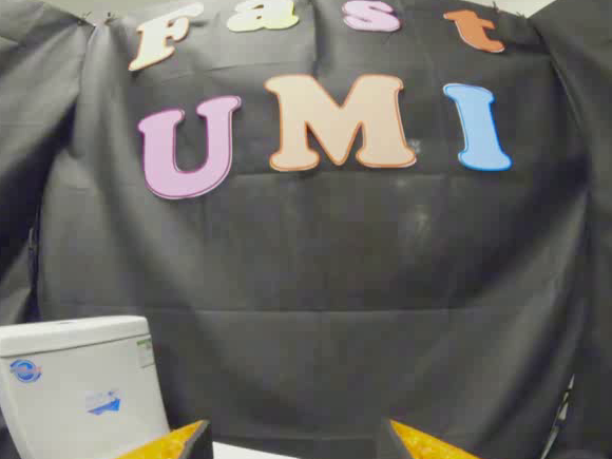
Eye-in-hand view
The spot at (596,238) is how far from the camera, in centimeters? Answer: About 77.8 cm.
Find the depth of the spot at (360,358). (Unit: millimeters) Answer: About 780 mm.
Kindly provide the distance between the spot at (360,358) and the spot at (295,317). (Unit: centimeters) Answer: About 19.9 cm.
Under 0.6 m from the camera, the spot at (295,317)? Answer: No.
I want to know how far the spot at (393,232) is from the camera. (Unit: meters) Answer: About 0.814 m.
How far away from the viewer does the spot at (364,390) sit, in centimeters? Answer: About 76.4 cm.
